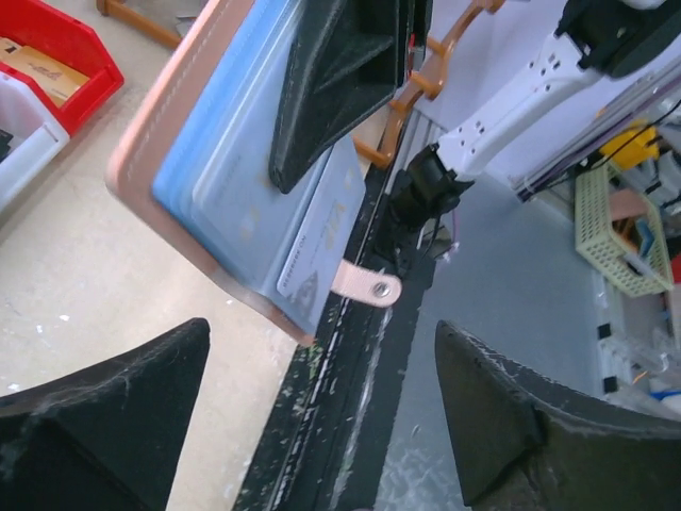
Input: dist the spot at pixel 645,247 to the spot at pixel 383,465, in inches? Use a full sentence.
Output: The spot at pixel 383,465 lies at a distance from the spot at pixel 645,247 of about 31.9 in.
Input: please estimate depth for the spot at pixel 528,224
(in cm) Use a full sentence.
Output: From where the picture was taken, the spot at pixel 528,224 is about 87.4 cm away.
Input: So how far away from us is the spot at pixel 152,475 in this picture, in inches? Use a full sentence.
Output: Relative to the camera, the spot at pixel 152,475 sits at a depth of 4.1 in.
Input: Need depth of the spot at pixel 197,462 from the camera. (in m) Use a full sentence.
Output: The camera sees the spot at pixel 197,462 at a depth of 0.403 m.
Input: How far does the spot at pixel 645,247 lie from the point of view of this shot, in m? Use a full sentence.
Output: The distance from the camera to the spot at pixel 645,247 is 0.919 m.
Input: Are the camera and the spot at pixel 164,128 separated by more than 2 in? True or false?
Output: true
